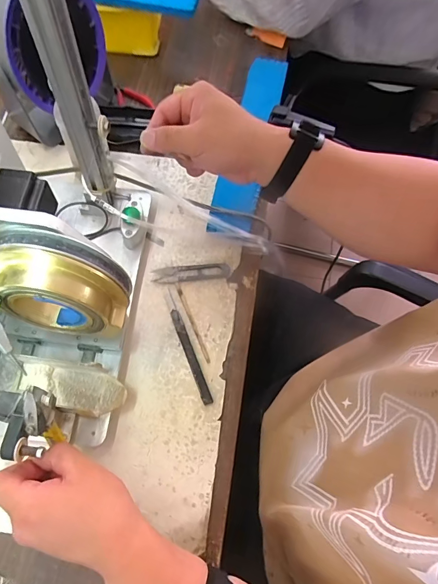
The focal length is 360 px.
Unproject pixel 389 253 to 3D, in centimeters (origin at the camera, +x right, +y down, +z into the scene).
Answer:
(18.6, -3.7, 42.8)

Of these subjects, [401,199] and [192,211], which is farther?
[192,211]

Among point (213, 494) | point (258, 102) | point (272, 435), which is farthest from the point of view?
point (258, 102)

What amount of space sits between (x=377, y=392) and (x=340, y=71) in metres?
0.734

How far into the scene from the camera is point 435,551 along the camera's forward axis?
0.627 feet

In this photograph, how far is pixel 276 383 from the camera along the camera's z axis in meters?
0.543

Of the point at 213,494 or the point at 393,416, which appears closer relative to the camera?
the point at 393,416

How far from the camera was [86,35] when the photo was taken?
0.523 meters

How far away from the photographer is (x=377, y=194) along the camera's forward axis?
400 millimetres

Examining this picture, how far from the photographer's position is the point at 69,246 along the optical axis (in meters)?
0.266

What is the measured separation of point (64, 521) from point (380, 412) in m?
0.275

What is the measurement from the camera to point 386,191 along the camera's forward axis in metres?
0.397

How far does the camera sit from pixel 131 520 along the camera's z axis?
0.877 ft

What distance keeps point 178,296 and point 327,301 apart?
0.864ft

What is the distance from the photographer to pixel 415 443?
0.268m

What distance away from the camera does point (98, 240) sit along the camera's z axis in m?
0.484

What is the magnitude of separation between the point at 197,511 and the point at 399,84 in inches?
34.51

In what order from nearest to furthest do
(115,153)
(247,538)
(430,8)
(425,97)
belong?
(247,538) < (115,153) < (430,8) < (425,97)

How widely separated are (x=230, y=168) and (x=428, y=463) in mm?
323

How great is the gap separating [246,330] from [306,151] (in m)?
0.206

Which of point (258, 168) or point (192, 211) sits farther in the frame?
point (192, 211)

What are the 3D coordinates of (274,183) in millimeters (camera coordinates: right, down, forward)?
(59, -114, 429)

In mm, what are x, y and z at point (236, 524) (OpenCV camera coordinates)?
(25, 334, 472)
